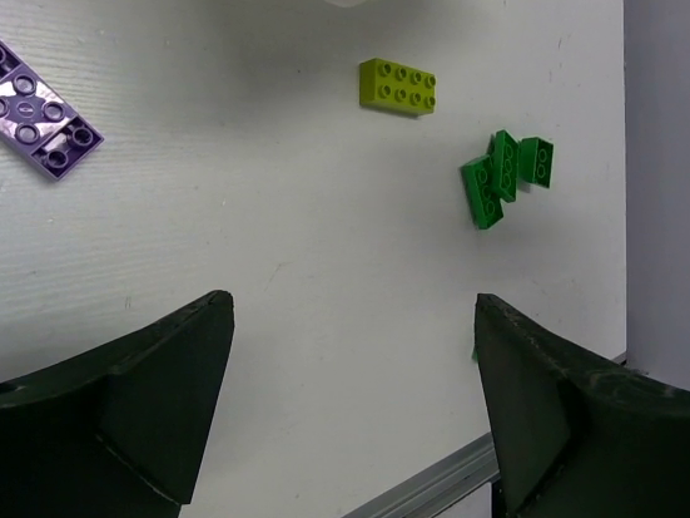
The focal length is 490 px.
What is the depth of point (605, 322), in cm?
65.9
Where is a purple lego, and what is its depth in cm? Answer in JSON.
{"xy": [20, 108], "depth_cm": 22.9}
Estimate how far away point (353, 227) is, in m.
0.381
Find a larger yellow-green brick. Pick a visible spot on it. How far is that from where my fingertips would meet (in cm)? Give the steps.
Where the fingertips would meet: at (351, 303), depth ≈ 14.9 cm
Larger yellow-green brick: at (393, 87), depth ≈ 37.5 cm
Forward = object depth − fingertip depth = 37.5 − 14.9 = 22.6 cm
Right of the fingertips ≈ 2.4 cm
Down from the fingertips ≈ -13.9 cm
Total distance = √(forward² + right² + down²) = √(22.6² + 2.4² + (-13.9)²) = 26.6 cm
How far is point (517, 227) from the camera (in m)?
0.518
